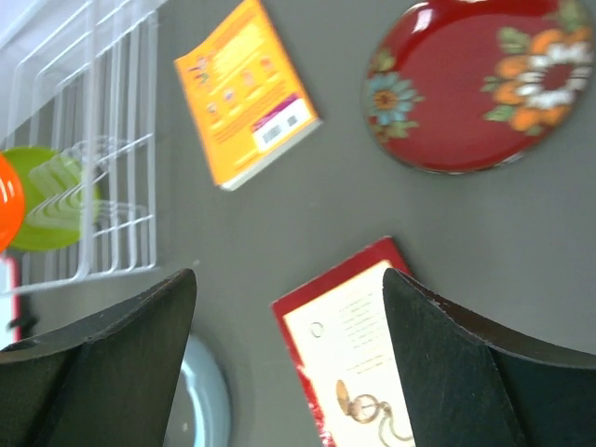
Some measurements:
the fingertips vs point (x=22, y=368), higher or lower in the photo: higher
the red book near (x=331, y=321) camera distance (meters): 0.312
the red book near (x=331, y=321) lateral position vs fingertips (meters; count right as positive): 0.033
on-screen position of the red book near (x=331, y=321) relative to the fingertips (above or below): below
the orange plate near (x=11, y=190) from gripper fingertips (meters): 0.414
